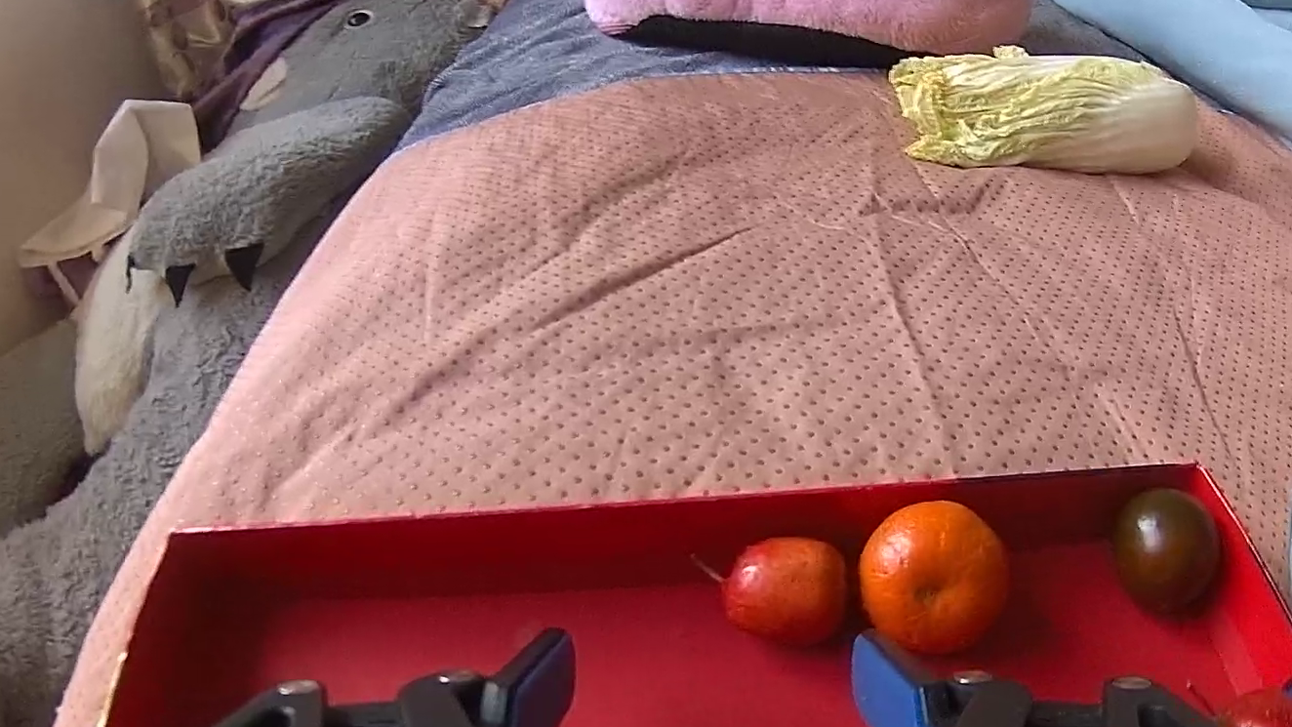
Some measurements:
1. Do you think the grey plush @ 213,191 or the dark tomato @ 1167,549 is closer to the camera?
The dark tomato
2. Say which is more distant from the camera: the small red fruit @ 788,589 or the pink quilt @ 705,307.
The pink quilt
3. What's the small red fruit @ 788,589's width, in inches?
1.3 in
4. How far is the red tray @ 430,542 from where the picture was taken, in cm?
19.0 cm
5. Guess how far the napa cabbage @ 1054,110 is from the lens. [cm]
36.1 cm
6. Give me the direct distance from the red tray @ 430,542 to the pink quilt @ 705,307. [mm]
153 mm
